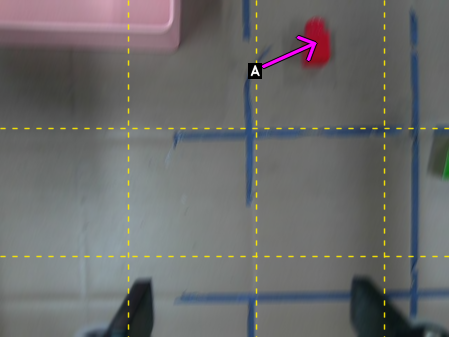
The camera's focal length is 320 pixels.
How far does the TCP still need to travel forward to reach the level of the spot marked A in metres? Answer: 0.293
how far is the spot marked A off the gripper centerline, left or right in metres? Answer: right: 0.106
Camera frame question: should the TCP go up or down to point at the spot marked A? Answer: up
